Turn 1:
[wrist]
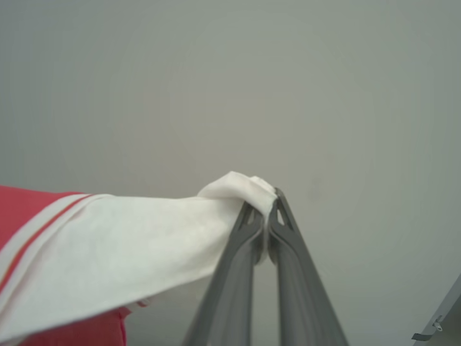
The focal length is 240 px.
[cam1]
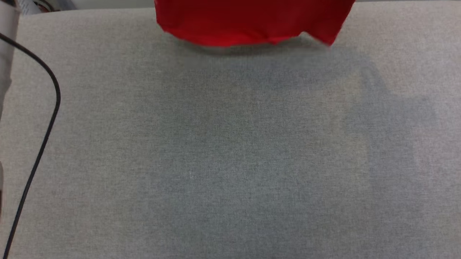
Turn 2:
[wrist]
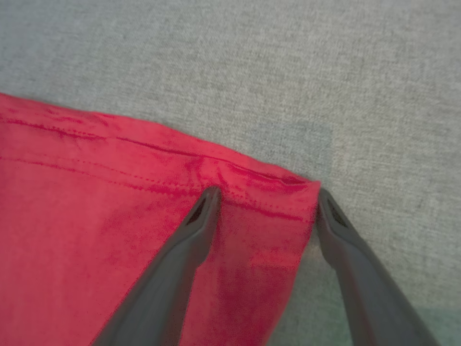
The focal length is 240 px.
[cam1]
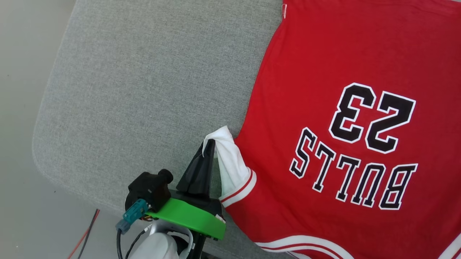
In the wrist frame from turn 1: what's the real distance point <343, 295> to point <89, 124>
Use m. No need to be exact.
0.59
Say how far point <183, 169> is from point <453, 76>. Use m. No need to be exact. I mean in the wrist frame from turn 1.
0.43
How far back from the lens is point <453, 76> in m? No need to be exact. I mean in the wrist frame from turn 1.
0.28
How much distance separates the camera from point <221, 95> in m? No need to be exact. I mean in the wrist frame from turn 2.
0.13
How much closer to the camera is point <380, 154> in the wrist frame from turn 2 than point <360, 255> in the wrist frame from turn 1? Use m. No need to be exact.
0.31
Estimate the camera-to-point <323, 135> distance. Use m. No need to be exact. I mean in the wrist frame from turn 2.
0.11
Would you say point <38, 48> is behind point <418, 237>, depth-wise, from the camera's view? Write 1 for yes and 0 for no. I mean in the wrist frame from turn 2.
1
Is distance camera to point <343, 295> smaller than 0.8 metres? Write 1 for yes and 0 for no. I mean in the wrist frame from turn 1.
1
